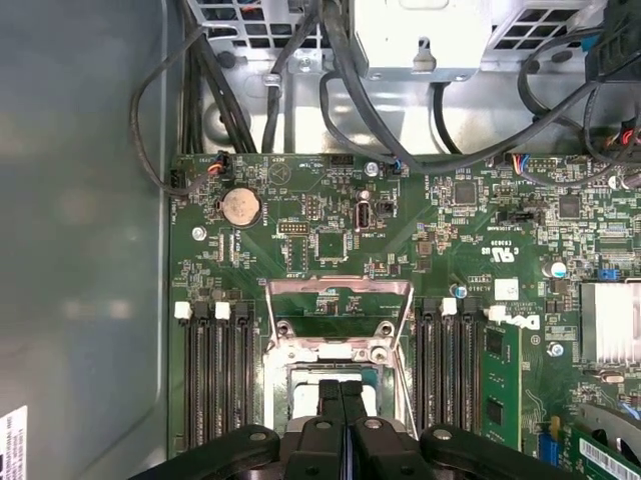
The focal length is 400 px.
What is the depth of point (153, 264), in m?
0.204
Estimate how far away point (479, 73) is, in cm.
23.5
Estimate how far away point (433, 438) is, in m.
0.107
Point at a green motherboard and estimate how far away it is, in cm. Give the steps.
Pixel: (495, 250)
Opposite edges: (172, 310), (581, 312)
Apparent size = sqrt((581 - 172)^2 + (312 - 310)^2) = 409 px
True size ≈ 21.8 cm
Depth = focal length * true size / apparent size = 400 * 21.8 / 409 = 21.3 cm
